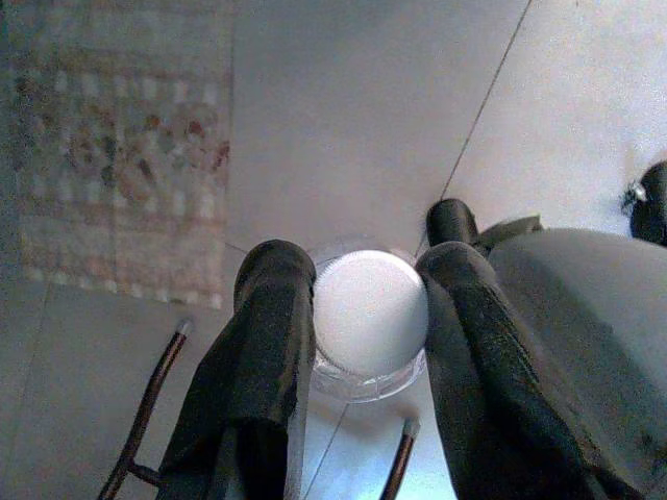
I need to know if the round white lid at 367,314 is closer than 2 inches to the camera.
No.
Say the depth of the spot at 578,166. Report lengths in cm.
~56 centimeters.
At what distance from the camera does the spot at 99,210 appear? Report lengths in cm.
~69 centimeters.
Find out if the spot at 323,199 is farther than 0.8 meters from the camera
No.
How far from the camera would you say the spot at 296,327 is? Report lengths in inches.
~3 inches.
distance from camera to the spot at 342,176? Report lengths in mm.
~612 millimeters.
